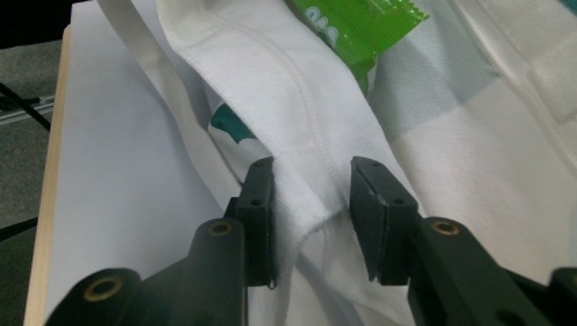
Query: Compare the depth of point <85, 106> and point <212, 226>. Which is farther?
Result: Point <85, 106>
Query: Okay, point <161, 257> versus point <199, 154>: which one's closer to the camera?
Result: Point <161, 257>
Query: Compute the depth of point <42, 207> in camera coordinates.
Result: Approximately 23.1 centimetres
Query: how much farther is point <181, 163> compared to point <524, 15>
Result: Approximately 12.5 centimetres
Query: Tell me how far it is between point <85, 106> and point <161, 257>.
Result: Approximately 17.5 centimetres
